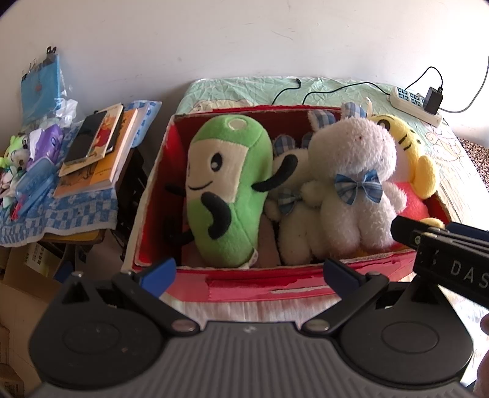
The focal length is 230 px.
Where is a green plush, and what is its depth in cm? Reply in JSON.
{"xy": [228, 189], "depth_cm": 16.5}
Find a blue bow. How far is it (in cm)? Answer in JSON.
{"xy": [353, 184], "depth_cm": 16.7}
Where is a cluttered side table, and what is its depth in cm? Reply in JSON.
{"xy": [61, 208], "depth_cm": 36.4}
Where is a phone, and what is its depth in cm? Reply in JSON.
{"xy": [87, 136], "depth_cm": 42.2}
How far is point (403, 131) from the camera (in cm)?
19.1
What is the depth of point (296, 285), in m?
0.176
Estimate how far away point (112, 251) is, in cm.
76.7
